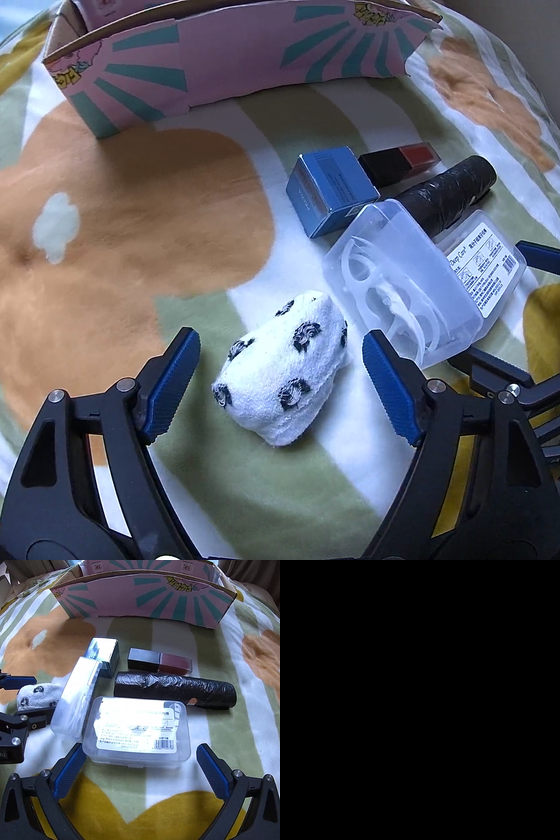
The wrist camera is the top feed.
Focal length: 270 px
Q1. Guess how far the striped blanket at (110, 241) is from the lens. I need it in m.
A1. 0.127

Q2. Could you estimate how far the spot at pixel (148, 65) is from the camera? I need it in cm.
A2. 10.7

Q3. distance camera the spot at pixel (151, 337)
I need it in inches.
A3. 4.6

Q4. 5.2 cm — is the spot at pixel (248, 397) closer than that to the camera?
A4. no

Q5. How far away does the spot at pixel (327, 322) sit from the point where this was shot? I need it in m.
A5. 0.108

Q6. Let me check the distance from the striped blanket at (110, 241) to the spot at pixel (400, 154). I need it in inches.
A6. 7.5

